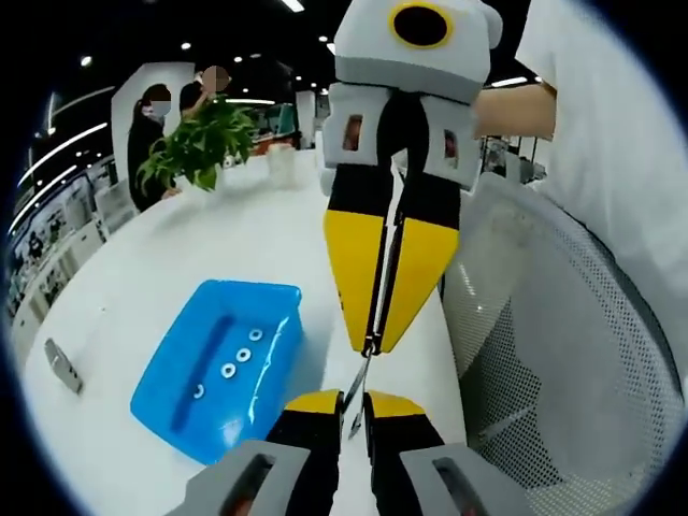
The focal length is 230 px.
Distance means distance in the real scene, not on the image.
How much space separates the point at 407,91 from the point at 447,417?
0.231 meters

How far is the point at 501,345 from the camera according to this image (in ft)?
0.648

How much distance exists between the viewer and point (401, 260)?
7.4 cm

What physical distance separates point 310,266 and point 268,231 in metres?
0.154

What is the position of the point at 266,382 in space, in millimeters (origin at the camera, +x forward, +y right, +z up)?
(138, -64, -71)

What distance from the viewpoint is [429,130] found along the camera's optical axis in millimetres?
83

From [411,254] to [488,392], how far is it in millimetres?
191

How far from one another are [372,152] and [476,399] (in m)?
0.225

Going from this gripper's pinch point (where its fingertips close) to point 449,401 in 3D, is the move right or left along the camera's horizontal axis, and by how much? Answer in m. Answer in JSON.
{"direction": "right", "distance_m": 0.078}

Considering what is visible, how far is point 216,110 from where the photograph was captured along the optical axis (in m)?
0.406

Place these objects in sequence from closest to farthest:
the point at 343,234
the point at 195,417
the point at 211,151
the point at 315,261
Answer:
the point at 343,234
the point at 195,417
the point at 315,261
the point at 211,151

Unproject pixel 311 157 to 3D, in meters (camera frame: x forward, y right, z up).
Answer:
(1.120, -0.259, 0.690)

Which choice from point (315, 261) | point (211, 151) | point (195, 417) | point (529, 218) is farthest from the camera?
point (211, 151)

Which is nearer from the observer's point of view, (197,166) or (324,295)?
(324,295)

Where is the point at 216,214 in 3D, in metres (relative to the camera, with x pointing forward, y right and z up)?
(0.502, -0.375, 0.176)

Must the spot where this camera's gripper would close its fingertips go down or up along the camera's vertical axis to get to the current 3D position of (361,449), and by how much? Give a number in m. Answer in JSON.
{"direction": "down", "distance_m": 0.071}

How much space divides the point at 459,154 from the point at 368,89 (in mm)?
58

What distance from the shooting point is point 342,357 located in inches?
8.18

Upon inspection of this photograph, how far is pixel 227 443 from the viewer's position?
0.127m

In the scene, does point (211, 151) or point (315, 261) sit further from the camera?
point (211, 151)

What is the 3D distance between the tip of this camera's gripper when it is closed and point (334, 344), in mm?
107

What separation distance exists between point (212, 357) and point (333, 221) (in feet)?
0.692

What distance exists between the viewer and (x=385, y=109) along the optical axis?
0.086 metres

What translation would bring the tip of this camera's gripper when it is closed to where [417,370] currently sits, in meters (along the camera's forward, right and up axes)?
(0.080, 0.053, -0.025)

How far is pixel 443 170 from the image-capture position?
0.259 ft

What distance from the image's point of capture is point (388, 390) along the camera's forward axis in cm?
18.1

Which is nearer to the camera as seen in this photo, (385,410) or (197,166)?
(385,410)
